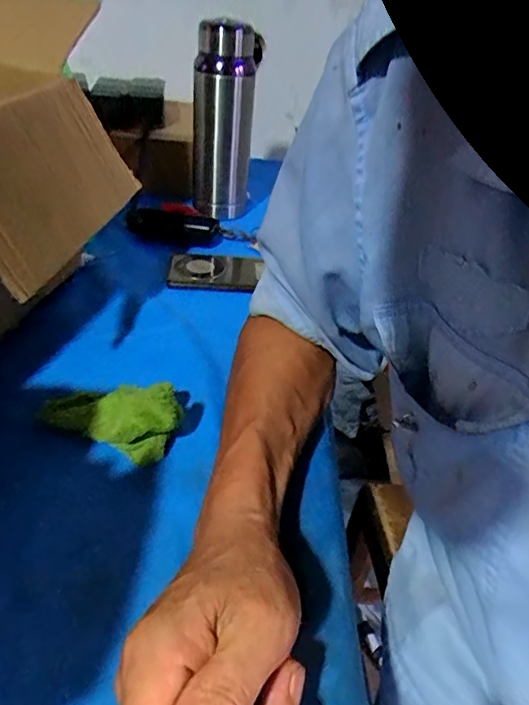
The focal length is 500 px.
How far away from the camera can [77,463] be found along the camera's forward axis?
355 mm

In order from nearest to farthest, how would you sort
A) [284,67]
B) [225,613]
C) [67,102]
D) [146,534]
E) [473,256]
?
[225,613], [473,256], [146,534], [67,102], [284,67]

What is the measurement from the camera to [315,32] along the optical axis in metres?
0.956

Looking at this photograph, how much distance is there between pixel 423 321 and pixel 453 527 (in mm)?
115

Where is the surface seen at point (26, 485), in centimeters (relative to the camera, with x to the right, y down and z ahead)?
(-16.1, 9.0, 33.5)

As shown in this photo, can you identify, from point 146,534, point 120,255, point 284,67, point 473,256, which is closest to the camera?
point 473,256

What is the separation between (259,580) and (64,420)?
0.217m

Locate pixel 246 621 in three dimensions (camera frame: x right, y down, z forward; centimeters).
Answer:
(-0.7, 11.0, 20.3)

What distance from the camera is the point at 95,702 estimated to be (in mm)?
242

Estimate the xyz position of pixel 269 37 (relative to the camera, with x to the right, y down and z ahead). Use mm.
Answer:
(10, -569, 894)

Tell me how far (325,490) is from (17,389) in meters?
0.260

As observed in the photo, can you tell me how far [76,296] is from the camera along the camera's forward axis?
50.0 centimetres

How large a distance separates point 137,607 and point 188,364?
0.217 meters

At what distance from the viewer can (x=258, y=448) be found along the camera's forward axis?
0.303m

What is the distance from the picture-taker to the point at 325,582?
300 mm

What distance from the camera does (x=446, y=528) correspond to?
10.93 inches

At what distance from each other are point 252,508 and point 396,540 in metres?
0.373

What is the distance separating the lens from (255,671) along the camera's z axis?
19.1 cm

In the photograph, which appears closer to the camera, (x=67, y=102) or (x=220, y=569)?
(x=220, y=569)

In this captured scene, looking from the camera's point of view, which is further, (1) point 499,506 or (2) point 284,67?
(2) point 284,67

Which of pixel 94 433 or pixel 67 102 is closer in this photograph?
pixel 94 433

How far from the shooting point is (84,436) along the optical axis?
0.367 m

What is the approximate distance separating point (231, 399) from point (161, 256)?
29.4cm
